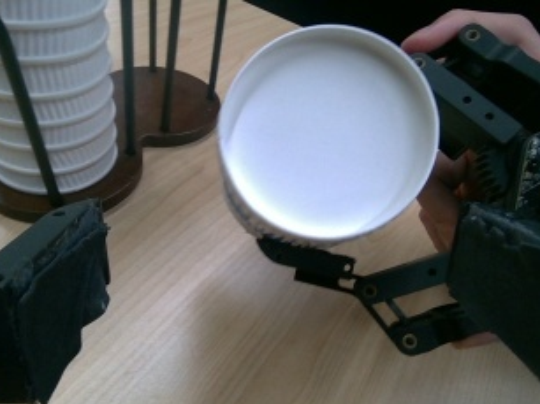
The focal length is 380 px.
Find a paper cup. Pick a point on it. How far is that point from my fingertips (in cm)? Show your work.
Where the fingertips would meet: pixel (271, 236), depth ~ 11.4 cm
Paper cup: pixel (328, 118), depth ~ 10.6 cm
Ahead = object depth - fingertip depth = 10.6 - 11.4 = -0.8 cm
Right of the fingertips ~ 1.5 cm
Down from the fingertips ~ -3.3 cm
Distance = sqrt(ahead**2 + right**2 + down**2) = sqrt((-0.8)**2 + 1.5**2 + (-3.3)**2) = 3.7 cm
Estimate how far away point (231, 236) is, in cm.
24.8
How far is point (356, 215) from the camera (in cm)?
10.1
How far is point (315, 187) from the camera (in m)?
0.104
